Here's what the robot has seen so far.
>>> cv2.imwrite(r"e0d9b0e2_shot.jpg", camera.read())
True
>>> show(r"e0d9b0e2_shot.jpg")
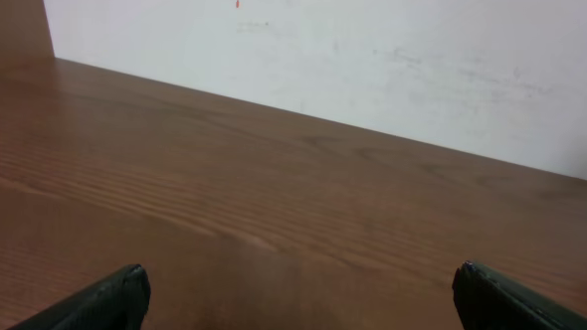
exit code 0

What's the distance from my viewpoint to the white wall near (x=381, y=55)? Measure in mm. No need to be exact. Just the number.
534
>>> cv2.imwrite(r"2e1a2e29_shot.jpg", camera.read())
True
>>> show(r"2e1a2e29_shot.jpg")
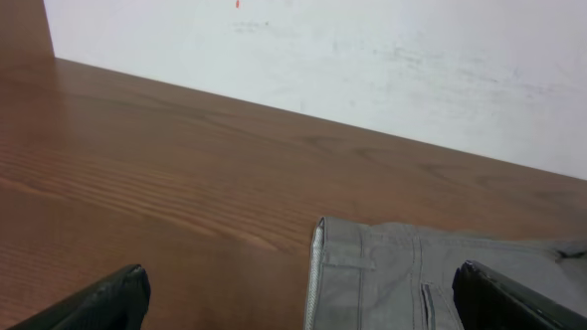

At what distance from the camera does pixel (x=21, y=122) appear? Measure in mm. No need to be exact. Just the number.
427
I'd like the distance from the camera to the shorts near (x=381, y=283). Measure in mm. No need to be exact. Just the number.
304
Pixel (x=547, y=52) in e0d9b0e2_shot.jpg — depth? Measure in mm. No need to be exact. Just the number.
496
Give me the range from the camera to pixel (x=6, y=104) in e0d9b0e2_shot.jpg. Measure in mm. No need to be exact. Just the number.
458
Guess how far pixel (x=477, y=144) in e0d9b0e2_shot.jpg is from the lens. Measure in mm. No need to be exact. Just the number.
588
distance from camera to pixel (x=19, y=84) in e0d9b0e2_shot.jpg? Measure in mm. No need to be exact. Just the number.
511
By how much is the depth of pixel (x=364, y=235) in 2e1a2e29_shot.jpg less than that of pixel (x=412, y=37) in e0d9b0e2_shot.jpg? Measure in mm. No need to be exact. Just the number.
158
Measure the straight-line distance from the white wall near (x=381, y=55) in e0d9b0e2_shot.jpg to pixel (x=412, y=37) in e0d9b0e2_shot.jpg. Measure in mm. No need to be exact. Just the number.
54
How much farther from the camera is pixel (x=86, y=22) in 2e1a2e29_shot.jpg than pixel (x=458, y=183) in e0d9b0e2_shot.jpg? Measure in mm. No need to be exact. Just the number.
79
